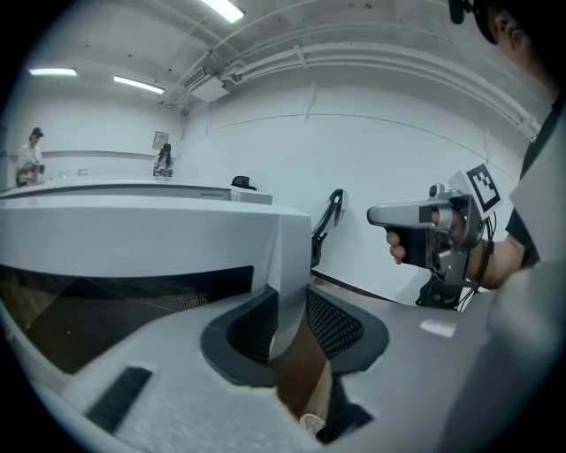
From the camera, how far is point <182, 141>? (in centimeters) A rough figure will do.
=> 325
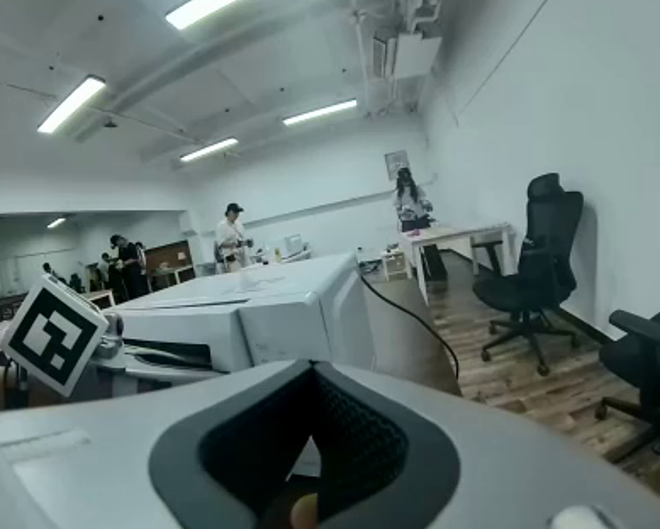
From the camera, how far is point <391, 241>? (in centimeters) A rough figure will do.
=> 520
